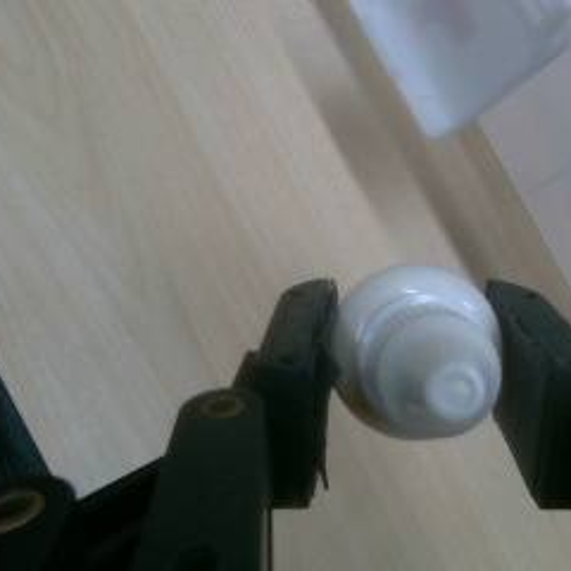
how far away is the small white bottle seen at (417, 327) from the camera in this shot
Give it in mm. 78
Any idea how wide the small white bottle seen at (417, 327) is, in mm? 27
